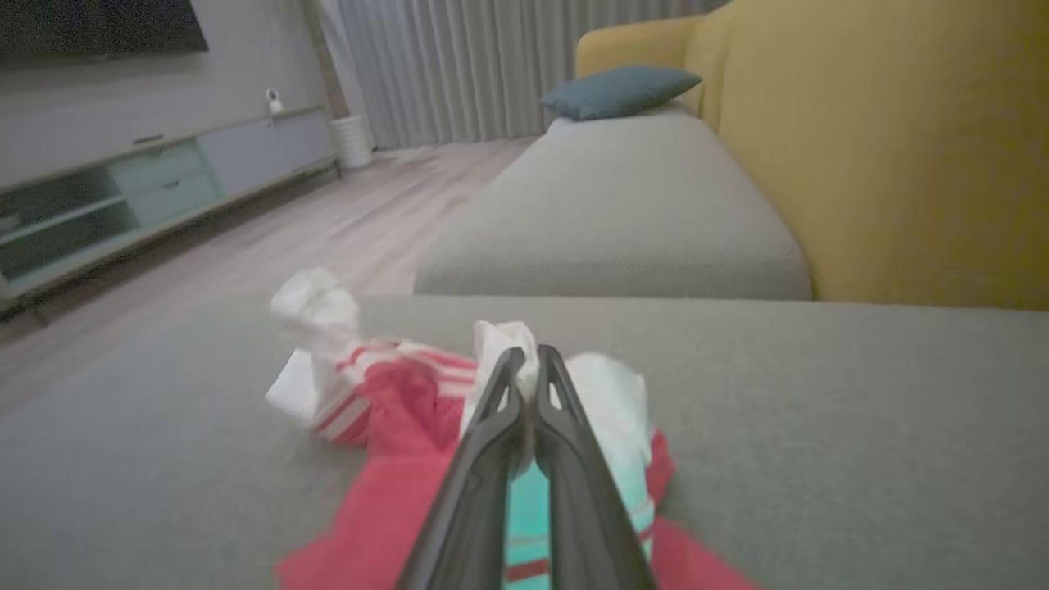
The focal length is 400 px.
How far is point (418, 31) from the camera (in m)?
3.242
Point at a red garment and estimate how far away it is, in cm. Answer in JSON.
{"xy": [398, 386], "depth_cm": 18.7}
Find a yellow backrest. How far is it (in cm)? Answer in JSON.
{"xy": [883, 105], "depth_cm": 38.7}
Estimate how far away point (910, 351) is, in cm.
26.1
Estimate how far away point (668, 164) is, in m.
0.792
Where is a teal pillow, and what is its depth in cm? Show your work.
Pixel: (606, 95)
Endpoints: (552, 110), (692, 74)
Apparent size = √((692 − 552)² + (110 − 74)²) = 145 px
Real size ≈ 52.1 cm
Depth = focal length × real size ÷ apparent size = 400 × 52.1 ÷ 145 = 143.7 cm
